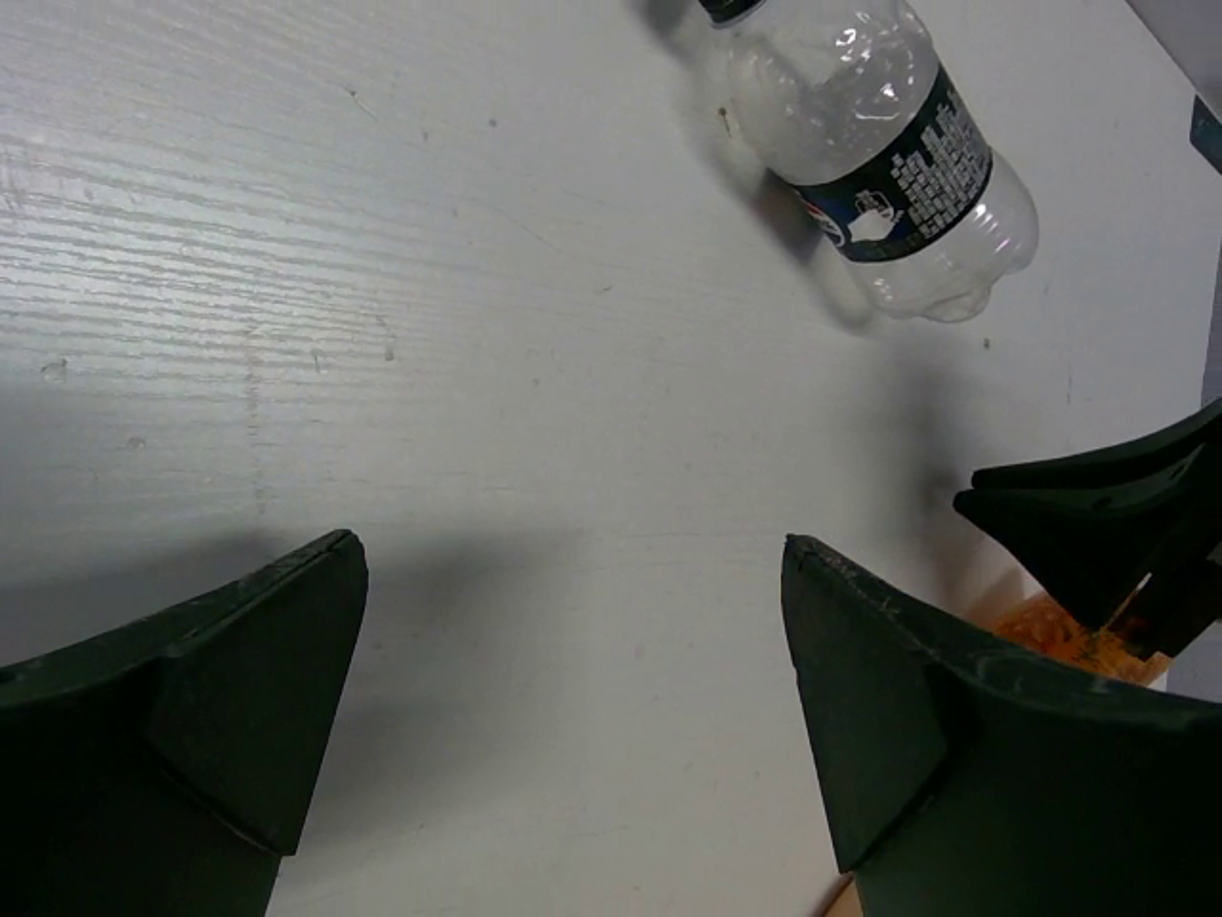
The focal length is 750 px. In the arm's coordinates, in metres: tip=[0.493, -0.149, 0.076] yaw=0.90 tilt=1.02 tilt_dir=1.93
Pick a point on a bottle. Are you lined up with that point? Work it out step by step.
Bottle: pixel (846, 104)
Going straight down, the gripper lands at: (430, 518)
Offset right in the picture ≈ 0.104 m
Offset up in the picture ≈ 0.115 m
Picture right, in the arm's axes = (cos(yaw), sin(yaw)) = (cos(0.90), sin(0.90)) = (0.622, 0.783)
Picture up, in the arm's axes = (-sin(yaw), cos(yaw)) = (-0.783, 0.622)
Move = offset right * picture right + offset up * picture up = 0.104 * (0.622, 0.783) + 0.115 * (-0.783, 0.622) = (-0.025, 0.153) m
New position = tip + move = (0.493, -0.149) + (-0.025, 0.153) = (0.468, 0.004) m
Distance to move = sqrt((-0.025)^2 + 0.153^2) = 0.155 m
Lined up (within 0.02 m)? 0.155 >= 0.02, so no
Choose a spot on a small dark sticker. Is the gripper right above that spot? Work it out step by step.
Small dark sticker: pixel (909, 195)
Going straight down, the gripper lands at: (430, 518)
Offset right in the picture ≈ 0.133 m
Offset up in the picture ≈ 0.094 m
Picture right, in the arm's axes = (cos(yaw), sin(yaw)) = (cos(0.90), sin(0.90)) = (0.622, 0.783)
Picture up, in the arm's axes = (-sin(yaw), cos(yaw)) = (-0.783, 0.622)
Move = offset right * picture right + offset up * picture up = 0.133 * (0.622, 0.783) + 0.094 * (-0.783, 0.622) = (0.009, 0.163) m
New position = tip + move = (0.493, -0.149) + (0.009, 0.163) = (0.502, 0.014) m
Distance to move = sqrt(0.009^2 + 0.163^2) = 0.163 m
Lined up (within 0.02 m)? 0.163 >= 0.02, so no
